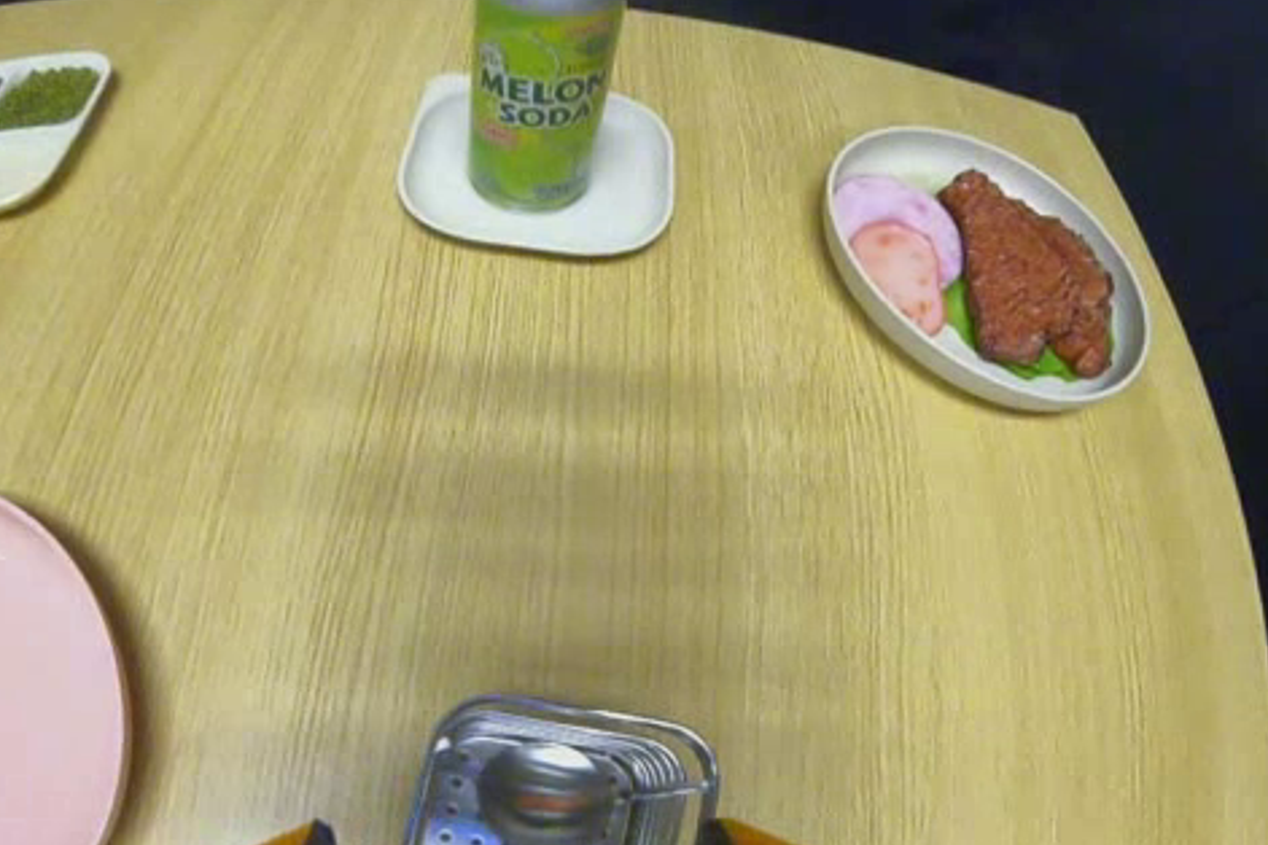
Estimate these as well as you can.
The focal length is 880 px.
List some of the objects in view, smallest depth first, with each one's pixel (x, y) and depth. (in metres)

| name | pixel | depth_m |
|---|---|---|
| brown fried meat | [1035, 283] | 0.380 |
| white square plate | [625, 205] | 0.418 |

